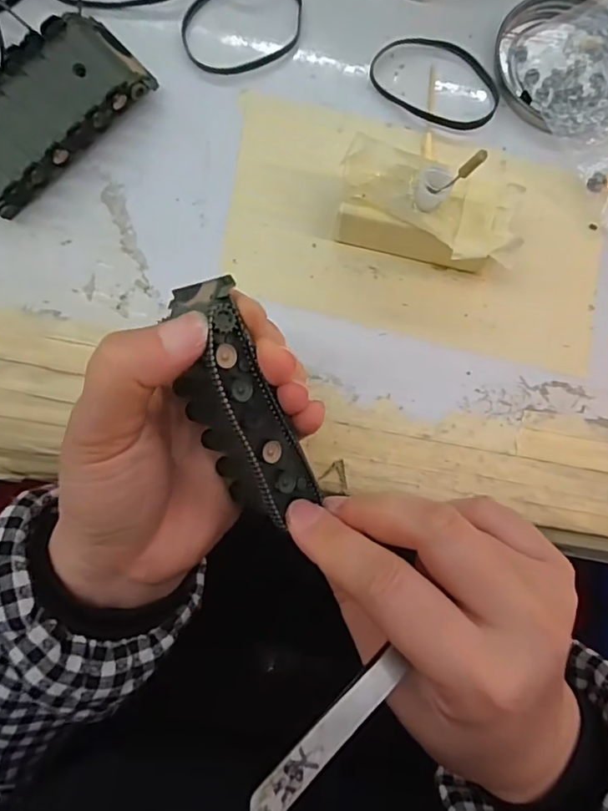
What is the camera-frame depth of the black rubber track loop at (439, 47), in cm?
28.3
